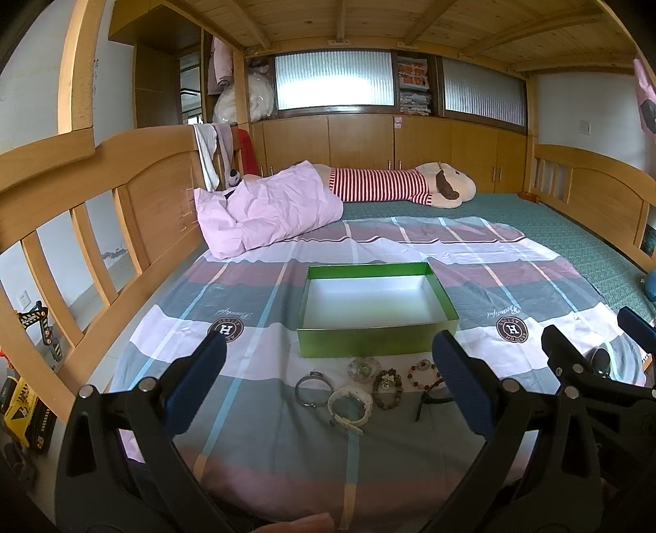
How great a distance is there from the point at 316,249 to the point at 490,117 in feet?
5.062

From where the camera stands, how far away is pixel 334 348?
408 millimetres

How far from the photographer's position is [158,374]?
0.365 m

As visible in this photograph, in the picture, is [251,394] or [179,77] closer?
[251,394]

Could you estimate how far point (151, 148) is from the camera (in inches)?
20.44

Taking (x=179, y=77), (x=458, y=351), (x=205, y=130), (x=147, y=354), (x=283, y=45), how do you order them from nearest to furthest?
1. (x=458, y=351)
2. (x=147, y=354)
3. (x=205, y=130)
4. (x=283, y=45)
5. (x=179, y=77)

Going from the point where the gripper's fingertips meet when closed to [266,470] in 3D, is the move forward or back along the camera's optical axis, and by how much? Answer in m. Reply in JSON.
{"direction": "forward", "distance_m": 0.106}

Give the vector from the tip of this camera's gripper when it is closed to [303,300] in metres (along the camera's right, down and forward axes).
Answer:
(-0.046, 0.040, 0.332)

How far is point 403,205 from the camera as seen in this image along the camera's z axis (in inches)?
47.34

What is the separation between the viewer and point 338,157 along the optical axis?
1.397 m

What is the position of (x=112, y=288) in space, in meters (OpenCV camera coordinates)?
(-0.485, 0.064, 0.410)

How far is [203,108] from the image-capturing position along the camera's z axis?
1248mm

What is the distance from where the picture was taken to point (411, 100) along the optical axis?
4.624 feet

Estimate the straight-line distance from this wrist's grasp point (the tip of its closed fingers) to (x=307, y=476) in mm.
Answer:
262

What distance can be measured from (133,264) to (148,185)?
0.711 feet

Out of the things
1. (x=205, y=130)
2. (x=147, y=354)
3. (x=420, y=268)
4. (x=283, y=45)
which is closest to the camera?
(x=147, y=354)

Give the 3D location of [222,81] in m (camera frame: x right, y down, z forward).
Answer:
(-0.614, -1.033, 1.098)

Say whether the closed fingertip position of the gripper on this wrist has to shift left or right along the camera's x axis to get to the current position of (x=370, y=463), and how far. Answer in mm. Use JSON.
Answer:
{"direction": "right", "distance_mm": 56}

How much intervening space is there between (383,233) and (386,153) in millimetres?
754

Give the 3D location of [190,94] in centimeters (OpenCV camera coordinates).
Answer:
(-168.1, -201.2, 223.3)

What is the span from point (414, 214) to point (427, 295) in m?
0.624

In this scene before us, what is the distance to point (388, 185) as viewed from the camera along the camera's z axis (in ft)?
4.049

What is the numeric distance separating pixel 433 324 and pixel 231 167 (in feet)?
3.428

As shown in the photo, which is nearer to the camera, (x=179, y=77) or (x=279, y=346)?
(x=279, y=346)

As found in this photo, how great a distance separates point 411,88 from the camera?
1365mm

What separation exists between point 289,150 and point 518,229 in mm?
1266

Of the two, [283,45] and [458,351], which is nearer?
[458,351]
